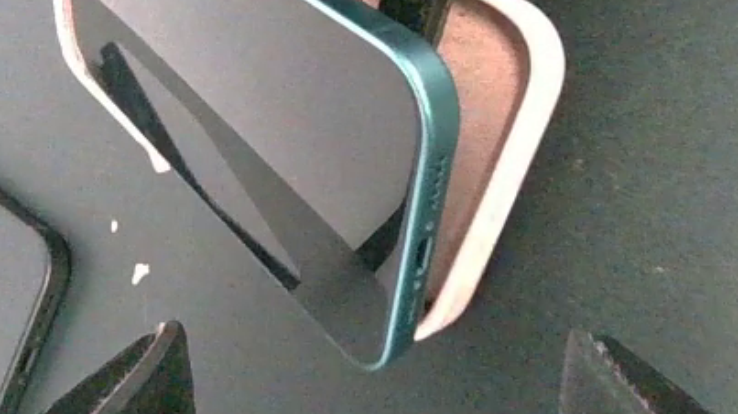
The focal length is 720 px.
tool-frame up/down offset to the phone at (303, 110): 1.9 centimetres up
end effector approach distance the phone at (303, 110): 4.2 centimetres
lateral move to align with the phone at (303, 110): 1.3 centimetres to the left
